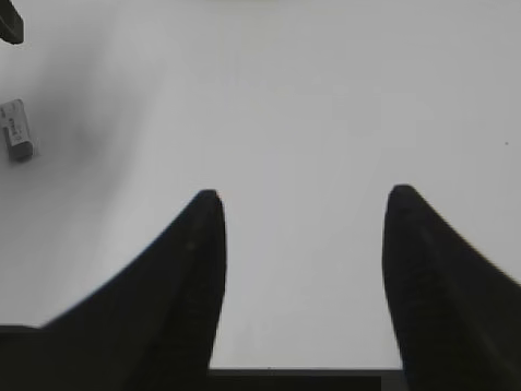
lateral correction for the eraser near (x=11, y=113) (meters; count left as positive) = +0.220
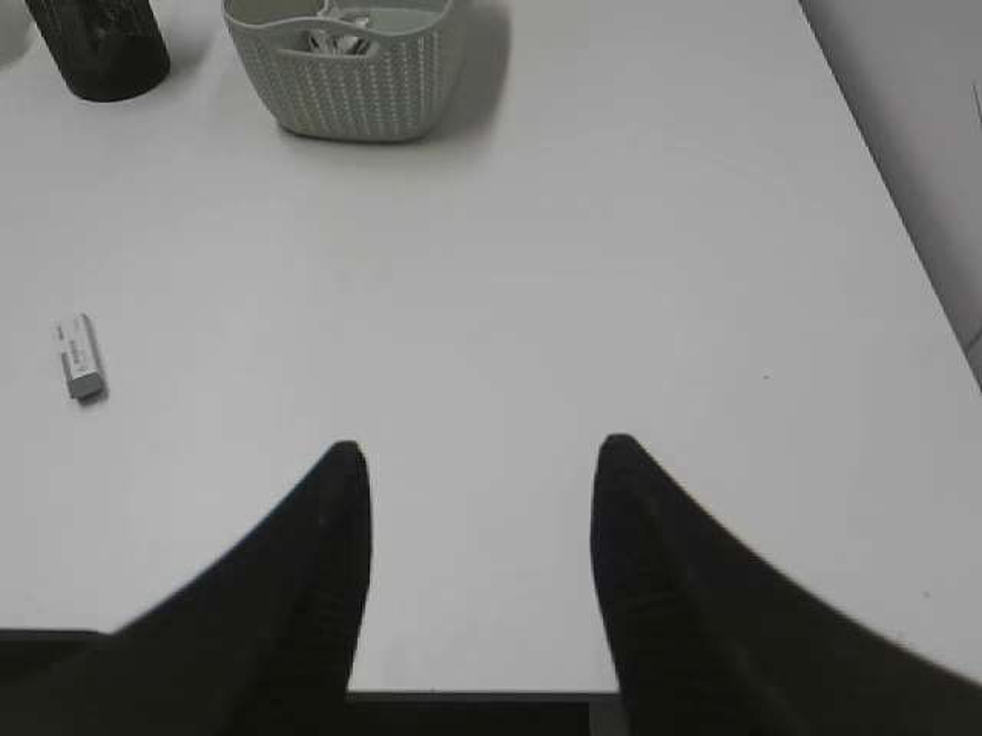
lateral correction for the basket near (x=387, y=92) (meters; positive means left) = +0.056
